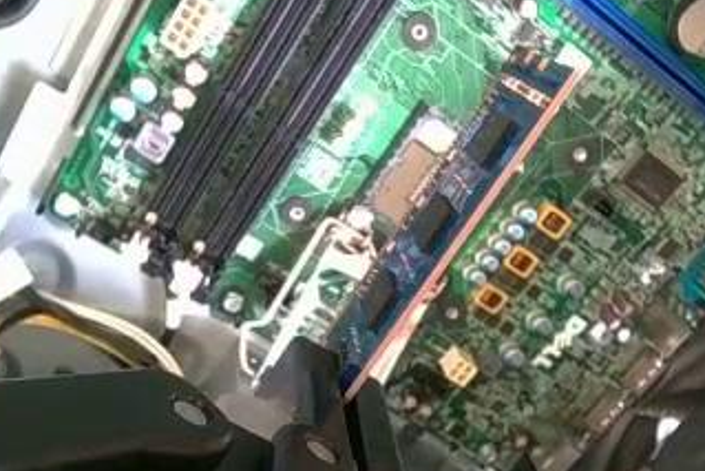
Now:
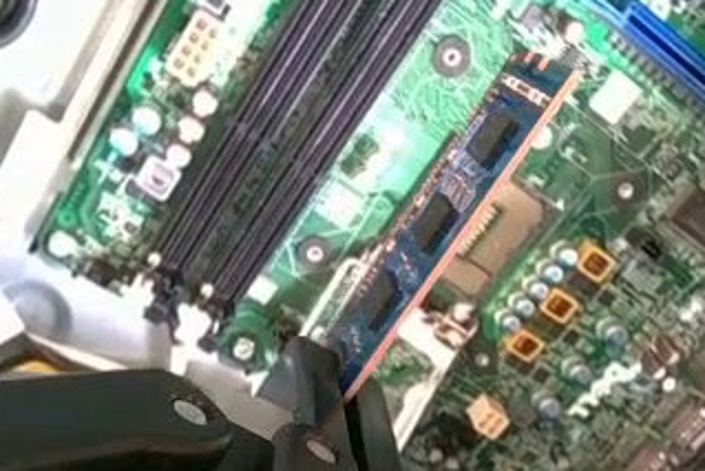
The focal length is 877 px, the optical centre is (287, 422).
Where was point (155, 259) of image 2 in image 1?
[152, 218]
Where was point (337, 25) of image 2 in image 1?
[314, 2]
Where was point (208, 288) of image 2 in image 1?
[200, 245]
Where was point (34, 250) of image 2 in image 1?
[41, 212]
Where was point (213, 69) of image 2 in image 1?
[203, 43]
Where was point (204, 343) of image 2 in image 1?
[196, 296]
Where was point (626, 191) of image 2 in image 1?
[581, 155]
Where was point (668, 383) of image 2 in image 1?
[623, 334]
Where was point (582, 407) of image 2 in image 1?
[545, 358]
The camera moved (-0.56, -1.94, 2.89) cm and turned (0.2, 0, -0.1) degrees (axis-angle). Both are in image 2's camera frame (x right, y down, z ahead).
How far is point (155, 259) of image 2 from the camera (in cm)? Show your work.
Same point in image 1: (152, 218)
Lens distortion: small
Without the rotation = (152, 218) rotated by (-0.2, 0, 0.1) degrees = (152, 221)
Parallax in y = 221 - 259 = -38 px
Pixels from centre = 221 - 422 = -201 px
Depth = (focal length * move down - pixels from centre * move ahead) / parallax = (877 * (-1.94) - (-201) * 2.89) / (-38) = (-1701.38 - (-580.89)) / (-38) = -1120.49 / (-38) = 29.5 cm
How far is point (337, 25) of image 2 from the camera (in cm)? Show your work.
Same point in image 1: (314, 2)
Lens distortion: small
Without the rotation = (314, 2) rotated by (-0.2, 0, 0.1) degrees = (315, 6)
Parallax in x = 315 - 337 = -22 px
Pixels from centre = 315 - 287 = 28 px
Depth = (focal length * move right - pixels from centre * move ahead) / parallax = (877 * (-0.56) - 28 * 2.89) / (-22) = (-491.12 - 80.92) / (-22) = -572.04 / (-22) = 26.0 cm
